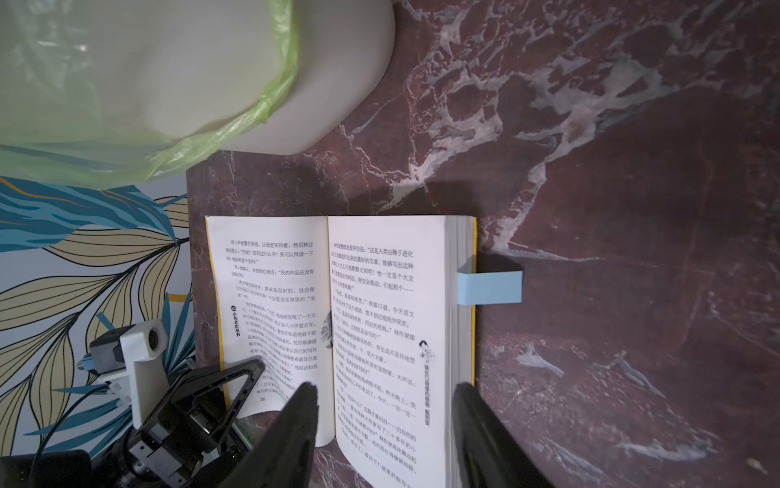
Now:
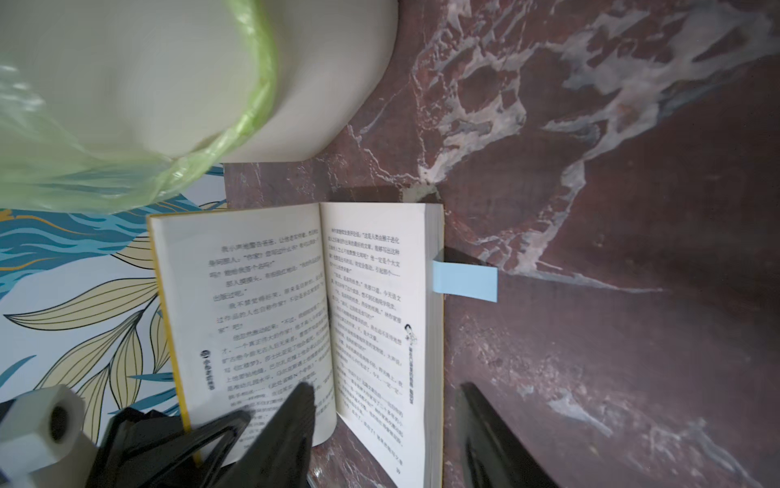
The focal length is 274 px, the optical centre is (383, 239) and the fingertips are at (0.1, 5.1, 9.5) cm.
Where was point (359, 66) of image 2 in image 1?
[361, 73]
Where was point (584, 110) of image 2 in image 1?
[545, 125]
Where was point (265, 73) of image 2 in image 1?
[290, 67]
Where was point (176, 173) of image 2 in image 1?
[177, 153]
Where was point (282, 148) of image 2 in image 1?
[274, 141]
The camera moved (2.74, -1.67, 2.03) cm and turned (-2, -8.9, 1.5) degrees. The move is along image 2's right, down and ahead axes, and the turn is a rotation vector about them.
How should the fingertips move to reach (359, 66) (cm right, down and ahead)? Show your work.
Same point in image 1: (361, 73)
Lens distortion: small
With the camera's turn undone = (361, 73) rotated by (2, 8.9, -1.5) degrees = (399, 60)
Parallax in x = 399 - 359 = 40 px
Pixels from centre = 399 - 383 = 16 px
Depth = (focal length · move right - pixels from centre · move ahead) / parallax = (274 · 2.74 - 16 · 2.03) / 40 = (750.76 - 32.48) / 40 = 718.28 / 40 = 18.0 cm
Right of the camera ≈ -1.6 cm
Down from the camera ≈ -10.6 cm
Offset = (right, down, depth) - fingertips = (-1.6, -10.6, 18.0) - (0.1, 5.1, 9.5) = (-1.7, -15.7, 8.5) cm
Between the fingers? no
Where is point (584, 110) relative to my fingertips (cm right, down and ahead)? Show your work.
Same point in image 1: (545, 125)
Lens distortion: small
With the camera's turn undone = (545, 125) rotated by (2, 8.9, -1.5) degrees = (609, 94)
Parallax in x = 609 - 584 = 25 px
Pixels from centre = 609 - 383 = 226 px
Depth = (focal length · move right - pixels from centre · move ahead) / parallax = (274 · 2.74 - 226 · 2.03) / 25 = (750.76 - 458.78) / 25 = 291.98 / 25 = 11.7 cm
Right of the camera ≈ 8.6 cm
Down from the camera ≈ -5.1 cm
Offset = (right, down, depth) - fingertips = (8.6, -5.1, 11.7) - (0.1, 5.1, 9.5) = (8.5, -10.2, 2.2) cm
Between the fingers? no
